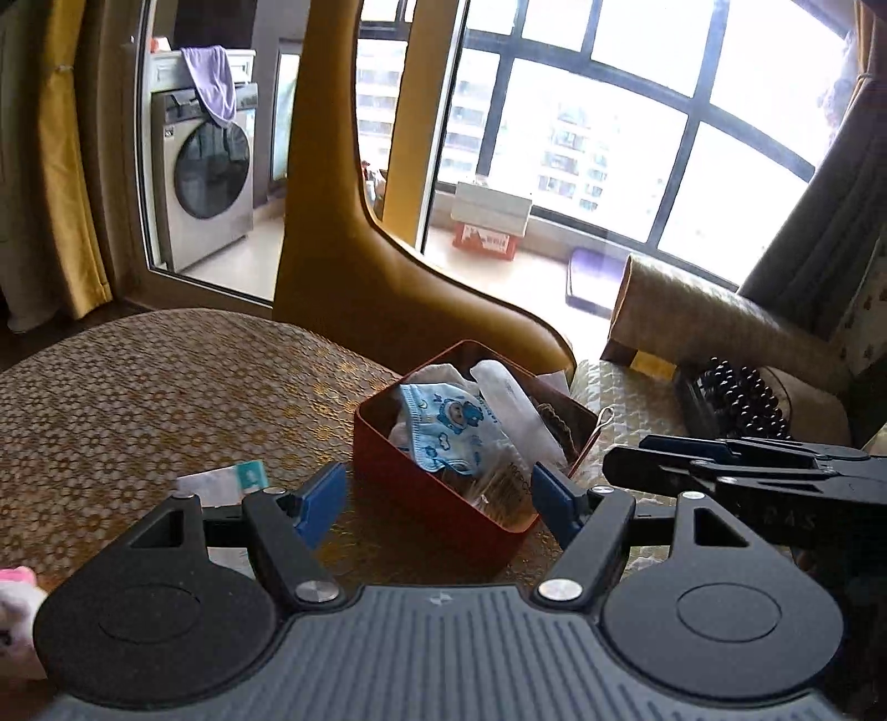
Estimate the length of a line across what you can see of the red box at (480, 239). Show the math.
True size ≈ 34.3 cm
Endpoints: (454, 233), (516, 248)
Size in the image = √((516 - 454)² + (248 - 233)²) = 64 px
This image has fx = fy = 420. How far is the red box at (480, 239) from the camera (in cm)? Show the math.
Depth = focal length · true size / size in the image = 420 · 34.3 / 64 = 225.1 cm
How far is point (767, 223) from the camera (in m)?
1.791
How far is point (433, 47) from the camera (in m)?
0.673
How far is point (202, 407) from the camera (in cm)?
39.8
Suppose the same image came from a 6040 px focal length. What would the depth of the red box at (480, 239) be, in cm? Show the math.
Depth = focal length · true size / size in the image = 6040 · 34.3 / 64 = 3237.1 cm
